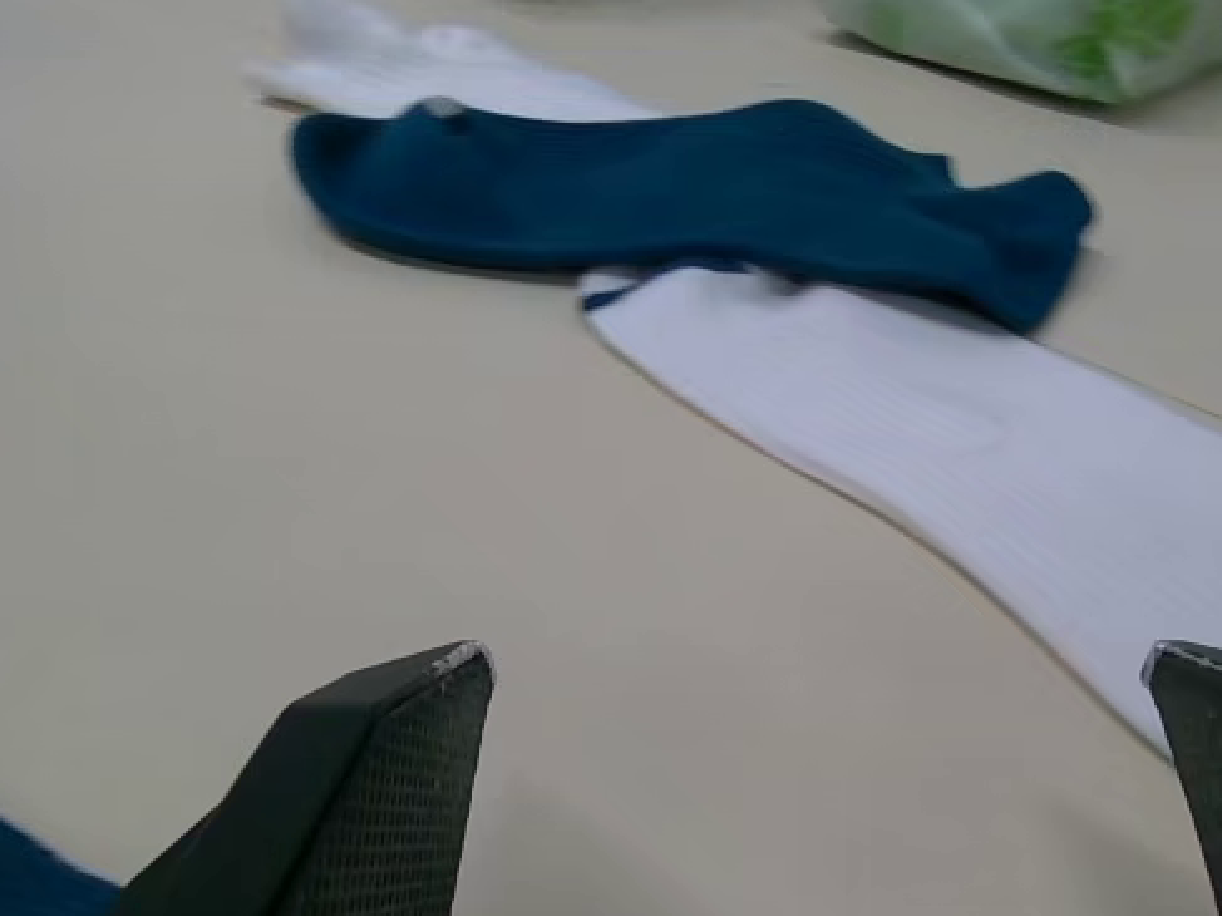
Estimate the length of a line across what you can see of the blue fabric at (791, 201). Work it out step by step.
Physical span ≈ 20.6 cm
Edges: (291, 143), (1079, 235)
Apparent span = √((1079 - 291)² + (235 - 143)²) = 793 px
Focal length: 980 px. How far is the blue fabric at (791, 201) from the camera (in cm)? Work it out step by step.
Distance from the camera = focal length × physical span / apparent span = 980 × 20.6 / 793 = 25.5 cm
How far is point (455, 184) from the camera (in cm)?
24.4
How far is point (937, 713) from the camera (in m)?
0.147
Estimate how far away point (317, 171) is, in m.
0.247
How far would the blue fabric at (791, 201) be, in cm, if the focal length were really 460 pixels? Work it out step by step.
Distance from the camera = focal length × physical span / apparent span = 460 × 20.6 / 793 = 11.9 cm
